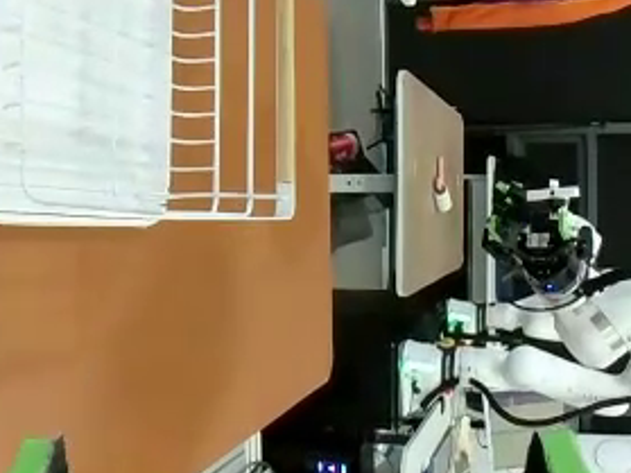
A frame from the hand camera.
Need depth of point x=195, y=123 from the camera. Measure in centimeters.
81 cm
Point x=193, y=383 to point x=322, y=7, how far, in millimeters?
666 mm
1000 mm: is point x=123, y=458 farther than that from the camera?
no
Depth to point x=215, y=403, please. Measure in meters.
0.86 m
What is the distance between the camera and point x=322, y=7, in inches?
48 in
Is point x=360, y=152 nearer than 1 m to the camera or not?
no
